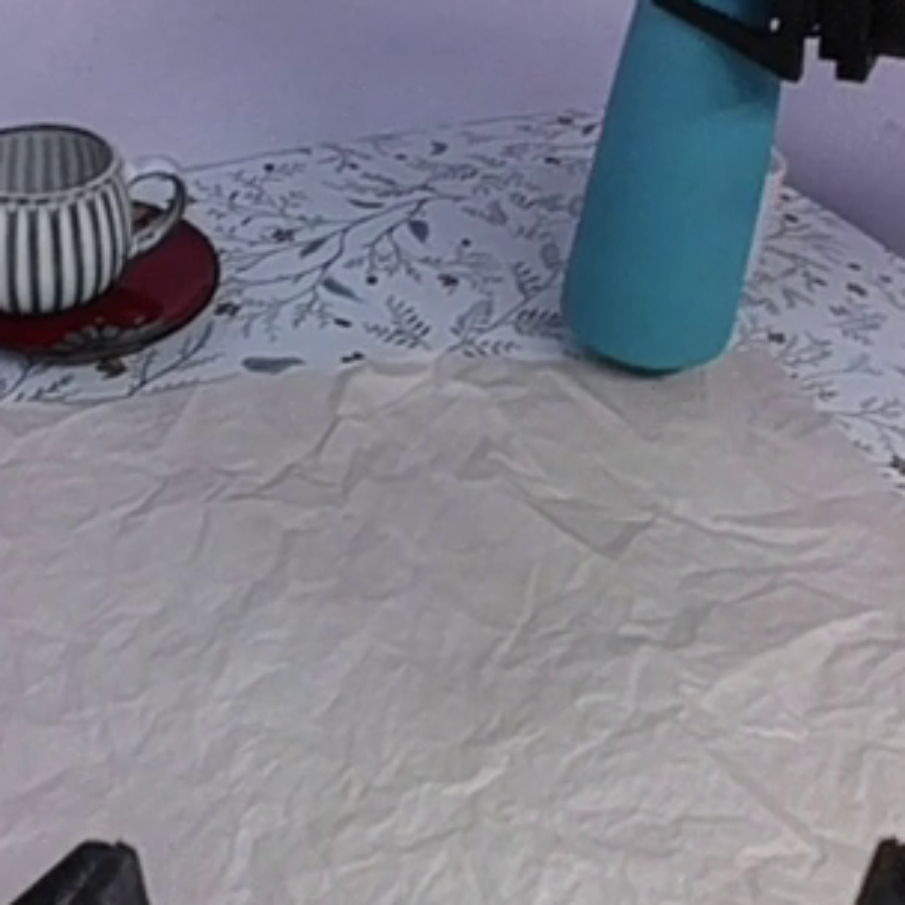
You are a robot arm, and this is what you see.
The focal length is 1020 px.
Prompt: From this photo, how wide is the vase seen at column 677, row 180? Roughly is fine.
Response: 9 centimeters.

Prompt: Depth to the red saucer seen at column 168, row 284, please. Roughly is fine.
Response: 52 centimeters.

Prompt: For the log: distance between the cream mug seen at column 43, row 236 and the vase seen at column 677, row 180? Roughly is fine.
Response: 30 centimeters.

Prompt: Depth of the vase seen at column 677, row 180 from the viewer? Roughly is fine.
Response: 48 centimeters.

